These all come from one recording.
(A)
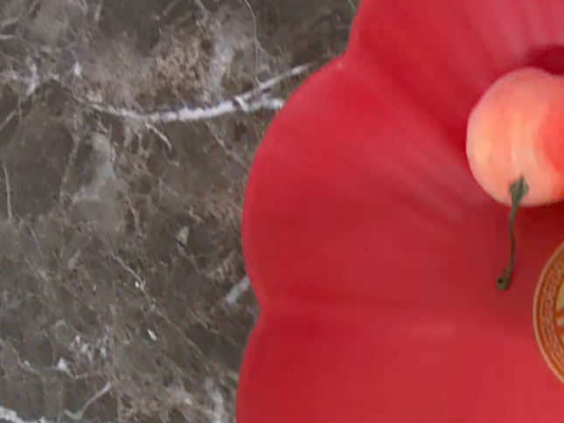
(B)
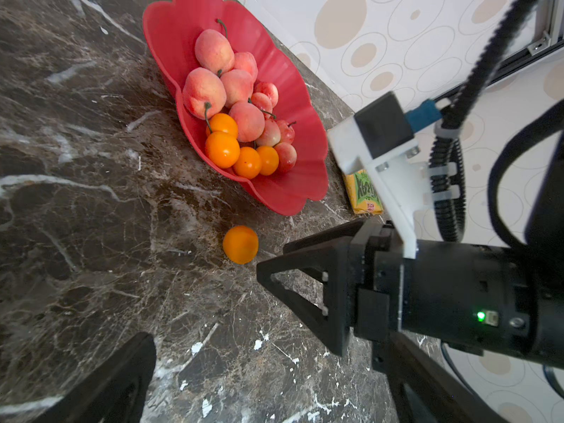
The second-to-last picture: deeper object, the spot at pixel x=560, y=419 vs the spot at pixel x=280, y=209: The spot at pixel x=280, y=209.
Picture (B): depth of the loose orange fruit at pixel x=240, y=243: 20.9 centimetres.
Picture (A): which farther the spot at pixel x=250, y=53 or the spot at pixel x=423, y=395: The spot at pixel x=250, y=53.
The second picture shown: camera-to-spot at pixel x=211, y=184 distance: 24.0 centimetres.
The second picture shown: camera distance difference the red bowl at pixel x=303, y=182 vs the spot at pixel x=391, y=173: 15.1 centimetres.
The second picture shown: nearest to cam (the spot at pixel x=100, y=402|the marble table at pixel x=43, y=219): The spot at pixel x=100, y=402.
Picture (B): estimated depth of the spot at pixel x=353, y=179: 48.7 centimetres.
